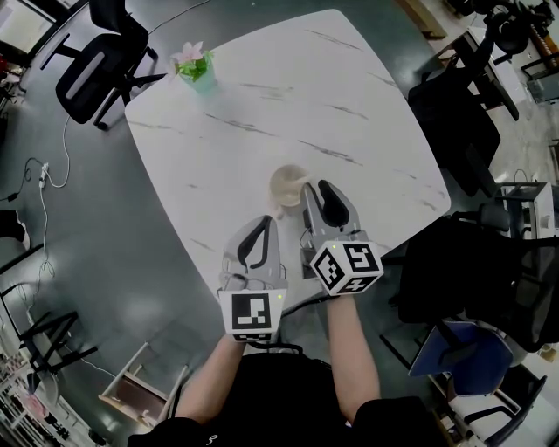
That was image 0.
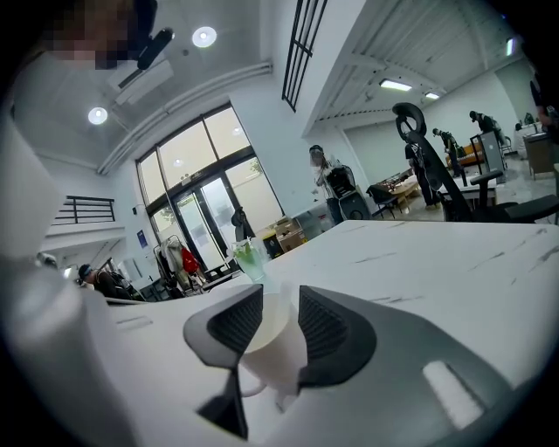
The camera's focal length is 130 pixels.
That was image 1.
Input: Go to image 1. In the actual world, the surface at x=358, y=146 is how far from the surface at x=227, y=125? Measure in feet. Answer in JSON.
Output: {"answer_ft": 11.7}
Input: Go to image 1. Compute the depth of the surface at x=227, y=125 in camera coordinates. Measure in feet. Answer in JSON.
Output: {"answer_ft": 9.6}
